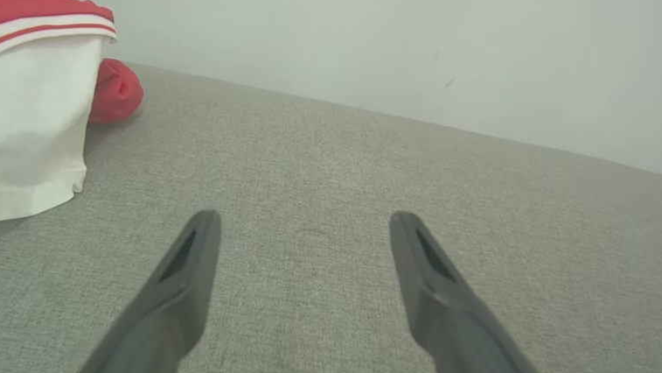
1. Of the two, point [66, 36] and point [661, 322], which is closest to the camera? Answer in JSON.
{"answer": "point [66, 36]"}
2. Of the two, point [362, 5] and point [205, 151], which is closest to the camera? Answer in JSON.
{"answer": "point [205, 151]"}
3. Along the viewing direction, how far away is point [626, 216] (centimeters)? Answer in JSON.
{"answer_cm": 38.4}
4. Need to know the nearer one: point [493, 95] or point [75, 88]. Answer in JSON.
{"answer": "point [75, 88]"}
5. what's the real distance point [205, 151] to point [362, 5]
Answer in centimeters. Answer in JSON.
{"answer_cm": 39.1}
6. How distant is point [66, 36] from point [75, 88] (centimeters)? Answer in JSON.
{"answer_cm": 3.1}
